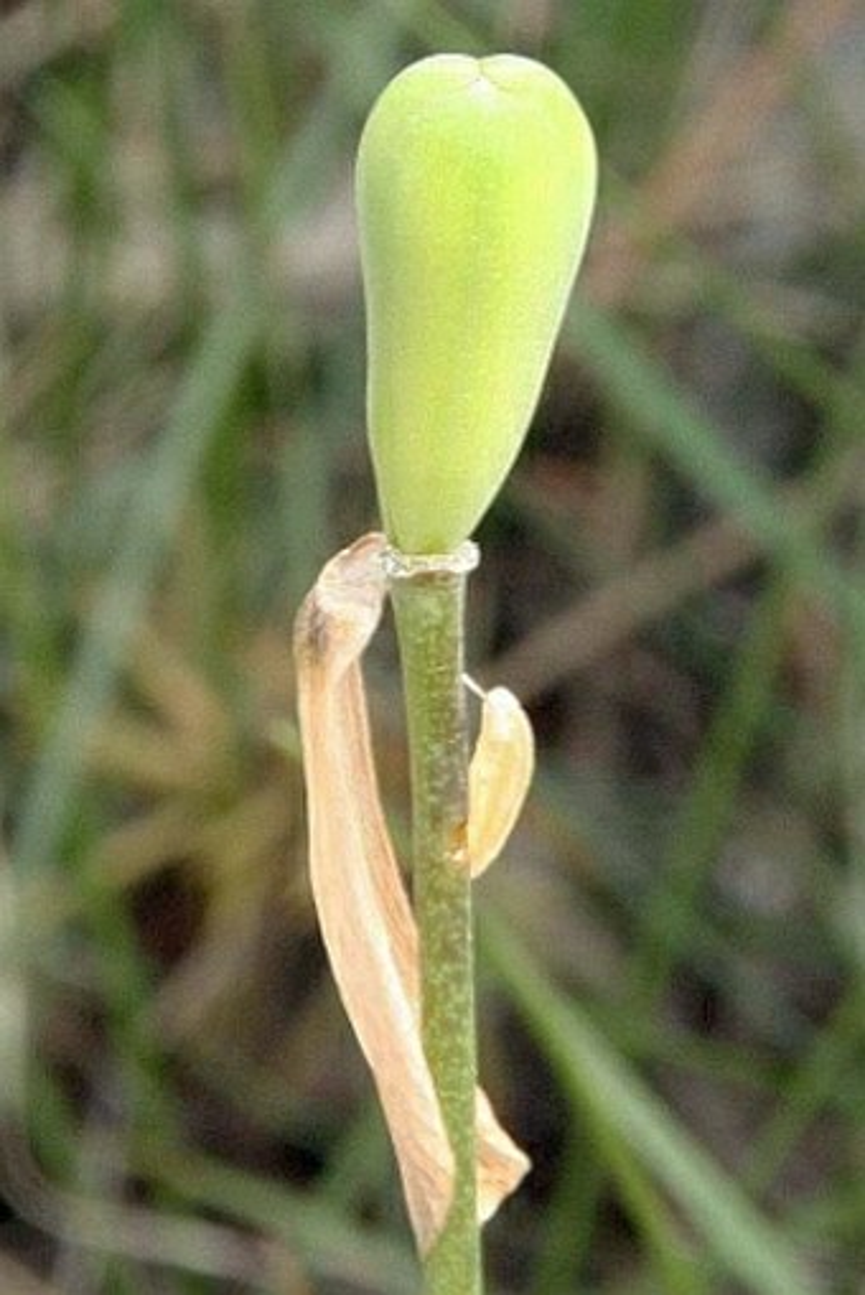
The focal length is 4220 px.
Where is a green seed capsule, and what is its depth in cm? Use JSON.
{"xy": [464, 278], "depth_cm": 20.5}
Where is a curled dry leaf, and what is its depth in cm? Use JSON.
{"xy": [377, 896], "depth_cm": 24.2}
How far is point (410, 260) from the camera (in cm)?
20.5
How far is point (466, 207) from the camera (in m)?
0.20
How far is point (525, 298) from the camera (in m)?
0.21
